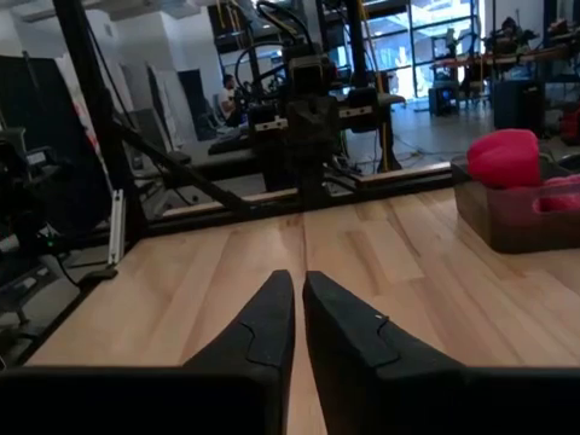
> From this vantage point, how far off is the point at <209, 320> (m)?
It's roughly 0.458 m from the lens.
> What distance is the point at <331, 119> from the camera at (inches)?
The point at <331, 119> sits about 22.1 in away.
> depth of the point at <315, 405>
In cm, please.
31.3 cm or so.
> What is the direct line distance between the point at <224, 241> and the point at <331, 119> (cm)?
Straight line: 28.9 cm.
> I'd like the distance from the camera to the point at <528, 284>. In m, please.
0.422 m from the camera.
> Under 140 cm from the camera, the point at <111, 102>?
yes
